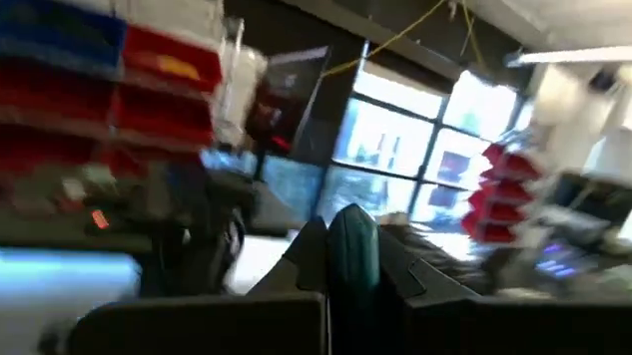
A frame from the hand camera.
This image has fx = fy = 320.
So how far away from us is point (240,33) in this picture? It's 2.385m away.
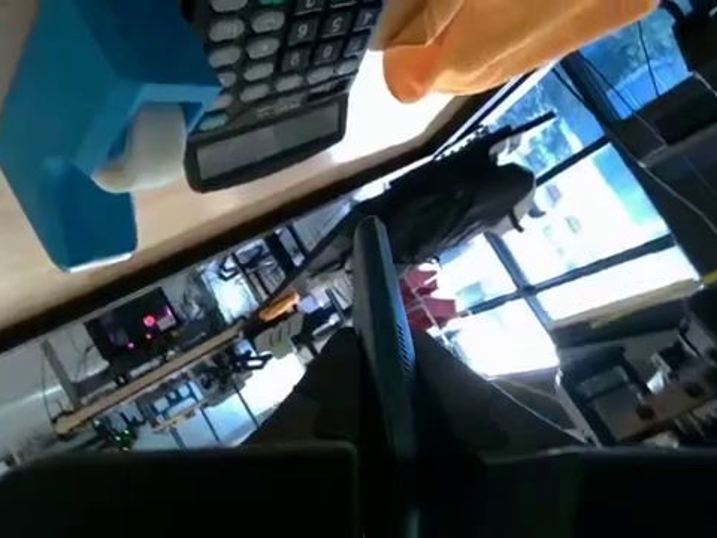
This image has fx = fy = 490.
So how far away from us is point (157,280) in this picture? It's 0.523m away.
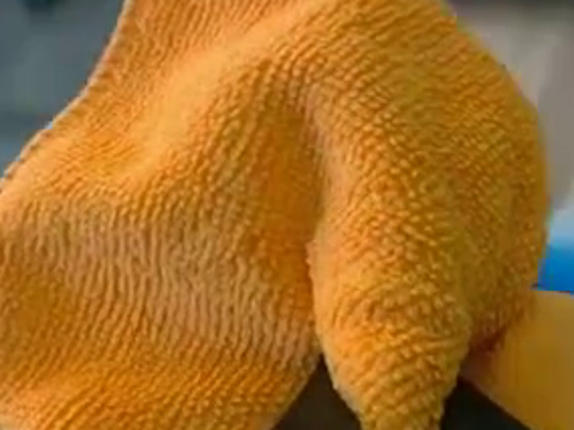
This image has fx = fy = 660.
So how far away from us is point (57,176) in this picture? It's 0.116m away.
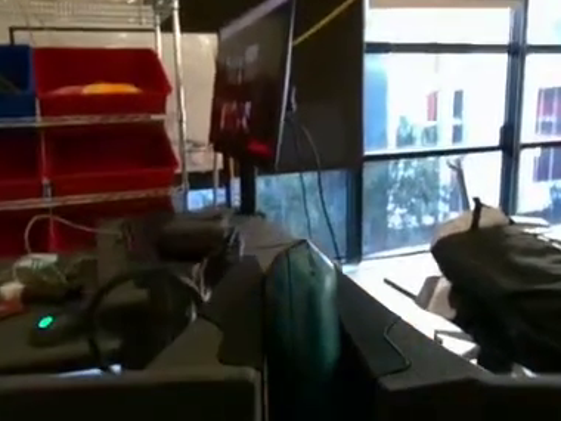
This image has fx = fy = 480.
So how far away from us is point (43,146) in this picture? It's 2.025m away.
